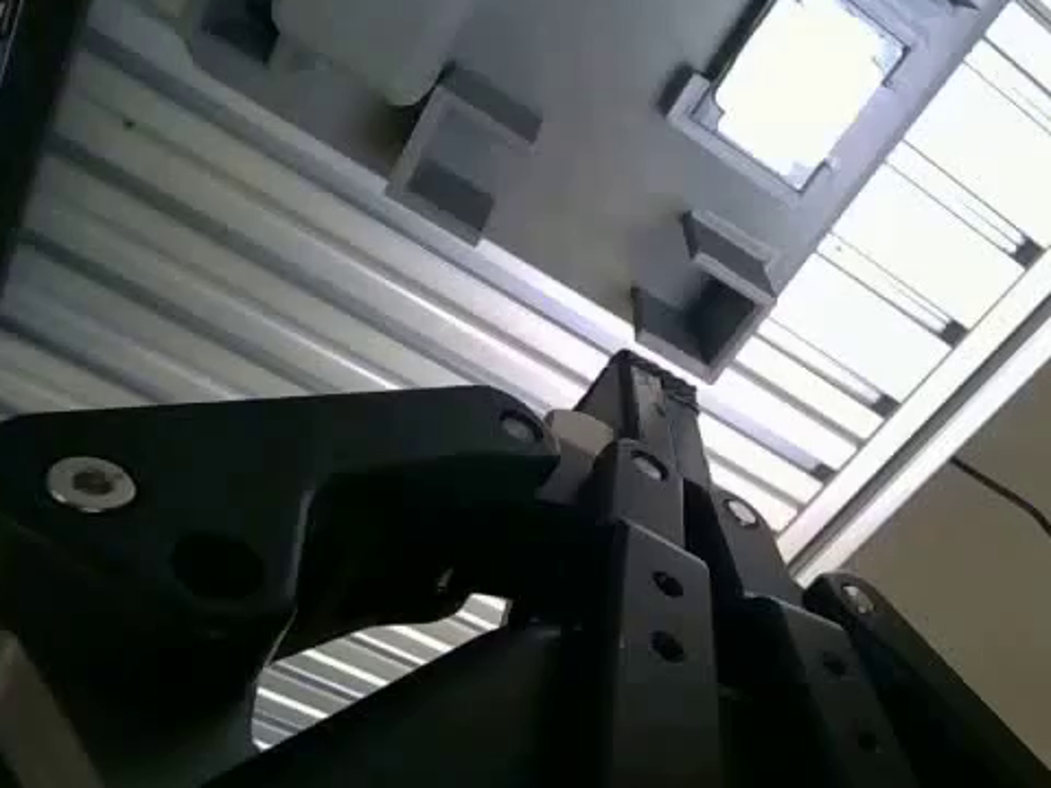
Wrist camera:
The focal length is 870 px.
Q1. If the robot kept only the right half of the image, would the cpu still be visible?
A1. yes

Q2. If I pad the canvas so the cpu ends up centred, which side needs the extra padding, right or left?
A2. right

